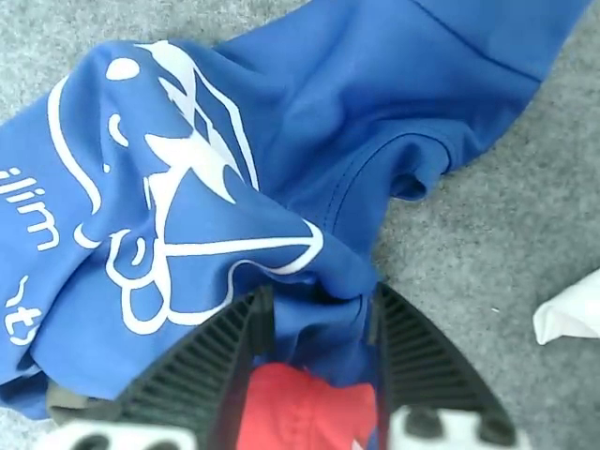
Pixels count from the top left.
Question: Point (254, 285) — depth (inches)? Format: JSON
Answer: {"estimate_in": 5.5}

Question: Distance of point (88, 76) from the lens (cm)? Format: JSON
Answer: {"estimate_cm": 15.7}

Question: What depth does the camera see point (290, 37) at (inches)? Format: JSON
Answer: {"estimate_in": 7.0}

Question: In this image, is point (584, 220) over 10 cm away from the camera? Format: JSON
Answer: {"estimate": true}

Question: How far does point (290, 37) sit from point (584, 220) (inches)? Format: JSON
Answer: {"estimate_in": 6.1}

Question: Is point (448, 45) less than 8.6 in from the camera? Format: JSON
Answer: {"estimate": true}

